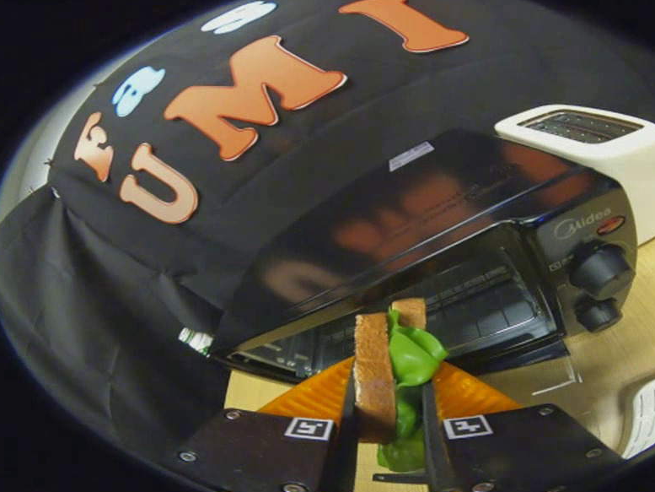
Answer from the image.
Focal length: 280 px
Let me know the depth of pixel 466,358.
A) 20.9 centimetres
B) 10.1 centimetres
A)
Please estimate how far pixel 584,417 lies from pixel 611,215.
A) 18.6 centimetres
B) 11.0 centimetres
C) 6.6 centimetres
A)
pixel 611,215 further than 5.4 centimetres from cam
A) Yes
B) No
A)
In this image, which is closer: pixel 255,419 or pixel 584,417?
A) pixel 255,419
B) pixel 584,417
A)
Pixel 582,403 is how far from the camera?
A) 23.4 centimetres
B) 10.9 centimetres
B)
How far does pixel 610,220 sit from pixel 582,403?
A) 8.0 centimetres
B) 3.6 centimetres
C) 17.6 centimetres
D) 38.8 centimetres
C)
Depth to pixel 417,437, please.
A) 17.2 centimetres
B) 4.1 centimetres
C) 8.4 centimetres
C)
I'd like the distance from the camera to pixel 610,220.
A) 13.8 centimetres
B) 7.6 centimetres
C) 4.2 centimetres
B)
